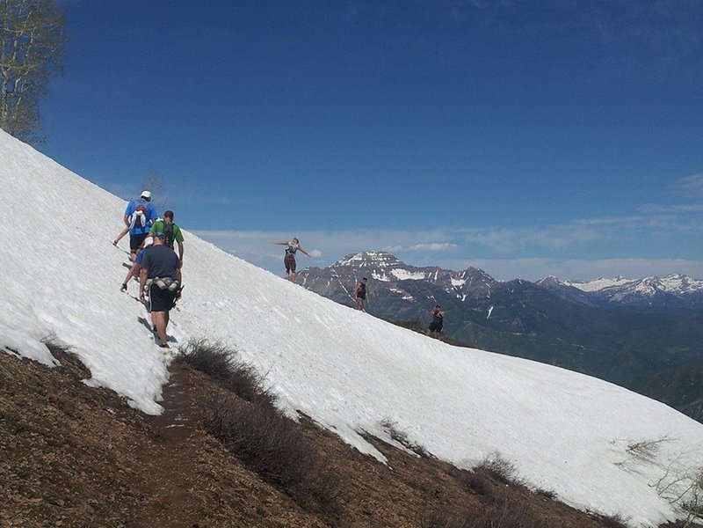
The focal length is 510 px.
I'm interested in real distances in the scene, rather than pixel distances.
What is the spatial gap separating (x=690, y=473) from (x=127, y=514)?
111 feet

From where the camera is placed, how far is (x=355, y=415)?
15.4 m

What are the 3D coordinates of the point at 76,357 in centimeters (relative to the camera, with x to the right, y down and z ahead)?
(-476, 162, 890)

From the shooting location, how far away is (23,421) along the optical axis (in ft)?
18.4

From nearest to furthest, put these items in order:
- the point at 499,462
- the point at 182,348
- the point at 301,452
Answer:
the point at 301,452 → the point at 182,348 → the point at 499,462

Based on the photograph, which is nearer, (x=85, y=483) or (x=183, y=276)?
(x=85, y=483)

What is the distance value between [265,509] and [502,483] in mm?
11692

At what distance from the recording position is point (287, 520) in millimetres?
6121

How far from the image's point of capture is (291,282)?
97.5 ft

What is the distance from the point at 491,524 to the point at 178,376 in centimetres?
656

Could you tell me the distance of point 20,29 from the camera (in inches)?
1394

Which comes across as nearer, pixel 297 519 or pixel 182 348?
pixel 297 519

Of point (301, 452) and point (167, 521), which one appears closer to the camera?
point (167, 521)

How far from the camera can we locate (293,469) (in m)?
7.25

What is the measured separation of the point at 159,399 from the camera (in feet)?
29.2

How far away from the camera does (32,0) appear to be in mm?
36344

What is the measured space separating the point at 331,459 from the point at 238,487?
3.66m

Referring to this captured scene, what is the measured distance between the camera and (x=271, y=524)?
5.86m

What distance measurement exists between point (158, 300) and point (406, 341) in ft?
64.8

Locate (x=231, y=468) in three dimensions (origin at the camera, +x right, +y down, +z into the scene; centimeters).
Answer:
(-156, 265, 666)

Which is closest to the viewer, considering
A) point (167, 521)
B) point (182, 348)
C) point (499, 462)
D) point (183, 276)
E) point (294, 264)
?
point (167, 521)

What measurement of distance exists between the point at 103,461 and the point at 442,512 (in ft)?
18.9

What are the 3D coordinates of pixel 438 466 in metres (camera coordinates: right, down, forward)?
(2.37, 5.50, 13.93)
